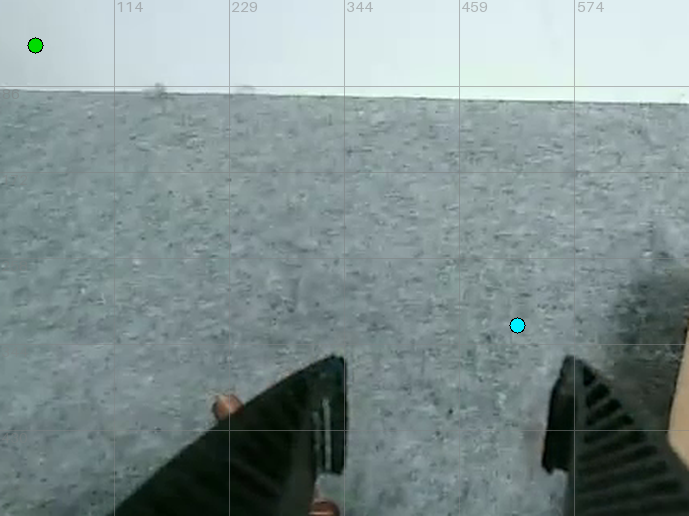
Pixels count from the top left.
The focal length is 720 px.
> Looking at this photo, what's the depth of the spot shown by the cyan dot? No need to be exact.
around 28 cm
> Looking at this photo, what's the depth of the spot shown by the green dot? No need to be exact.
around 51 cm
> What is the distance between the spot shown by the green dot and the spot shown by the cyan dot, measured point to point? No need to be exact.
around 39 cm
